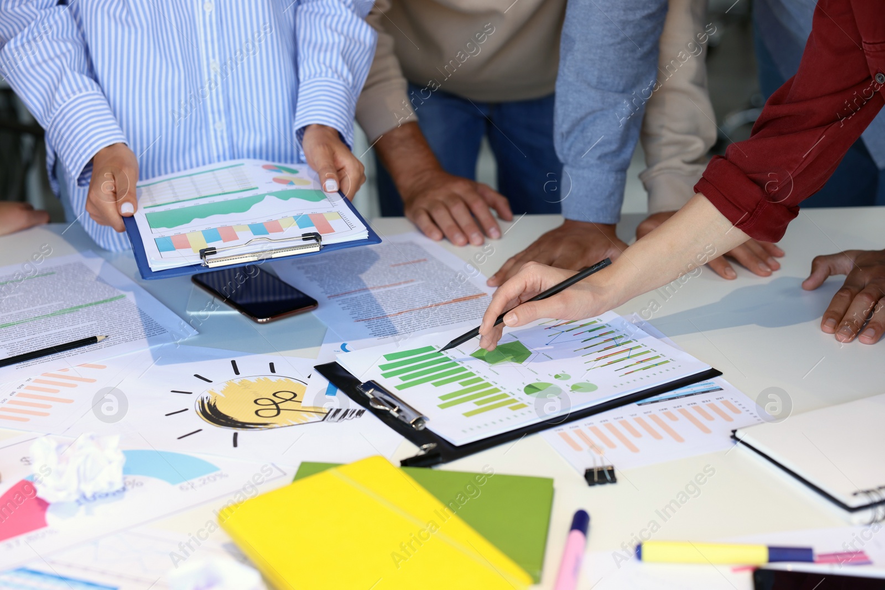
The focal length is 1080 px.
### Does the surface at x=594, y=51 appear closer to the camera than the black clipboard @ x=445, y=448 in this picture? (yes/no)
no

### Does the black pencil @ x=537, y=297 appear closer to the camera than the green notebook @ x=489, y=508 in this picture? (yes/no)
no

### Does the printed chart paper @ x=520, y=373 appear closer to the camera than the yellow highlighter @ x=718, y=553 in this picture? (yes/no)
no

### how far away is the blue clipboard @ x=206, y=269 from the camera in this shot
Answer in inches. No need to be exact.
34 inches

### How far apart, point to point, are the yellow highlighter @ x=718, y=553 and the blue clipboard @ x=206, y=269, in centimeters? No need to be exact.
44 centimeters

